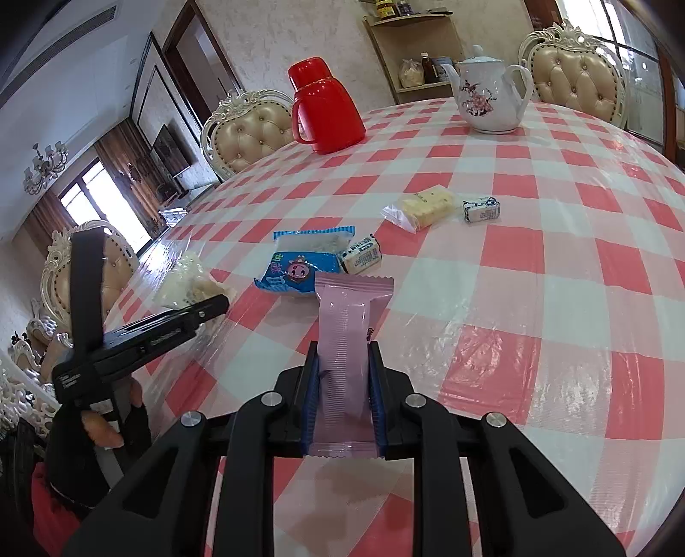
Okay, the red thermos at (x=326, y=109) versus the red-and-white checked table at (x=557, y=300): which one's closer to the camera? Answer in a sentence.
Depth-wise, of the red thermos at (x=326, y=109) and the red-and-white checked table at (x=557, y=300), the nearer is the red-and-white checked table.

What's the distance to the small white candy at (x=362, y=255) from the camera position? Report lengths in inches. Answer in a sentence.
In camera coordinates, the small white candy at (x=362, y=255) has a depth of 8.7 in.

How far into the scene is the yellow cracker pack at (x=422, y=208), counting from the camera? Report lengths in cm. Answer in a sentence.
Looking through the camera, the yellow cracker pack at (x=422, y=208) is about 23.8 cm away.

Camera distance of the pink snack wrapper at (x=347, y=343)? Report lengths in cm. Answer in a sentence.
The z-distance from the camera to the pink snack wrapper at (x=347, y=343) is 10.8 cm.

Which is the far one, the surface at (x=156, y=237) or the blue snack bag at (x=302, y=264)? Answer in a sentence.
Between the surface at (x=156, y=237) and the blue snack bag at (x=302, y=264), the more distant from the lens is the surface at (x=156, y=237).

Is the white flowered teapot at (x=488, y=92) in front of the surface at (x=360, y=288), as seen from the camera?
no

